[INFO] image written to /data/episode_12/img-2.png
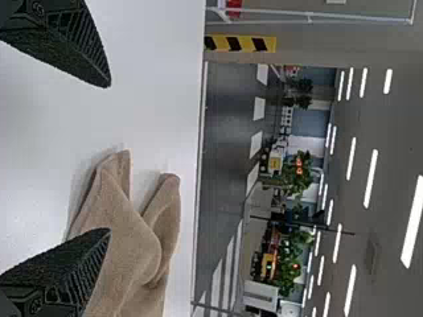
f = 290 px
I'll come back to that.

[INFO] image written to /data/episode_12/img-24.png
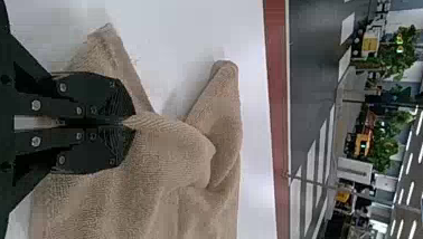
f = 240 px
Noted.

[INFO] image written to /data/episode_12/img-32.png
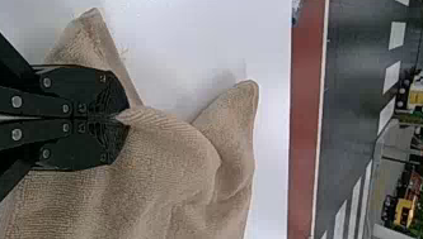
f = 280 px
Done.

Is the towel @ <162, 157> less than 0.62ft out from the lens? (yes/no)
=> no
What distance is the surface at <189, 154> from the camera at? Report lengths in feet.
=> about 1ft
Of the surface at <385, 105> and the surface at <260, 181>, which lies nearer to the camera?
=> the surface at <260, 181>
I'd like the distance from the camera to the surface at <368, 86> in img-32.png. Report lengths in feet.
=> about 15ft
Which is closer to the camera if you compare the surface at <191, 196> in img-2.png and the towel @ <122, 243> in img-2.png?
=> the towel @ <122, 243> in img-2.png
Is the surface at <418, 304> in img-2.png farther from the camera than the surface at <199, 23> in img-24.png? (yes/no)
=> yes
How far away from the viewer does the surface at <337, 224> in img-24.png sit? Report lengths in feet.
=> about 25ft
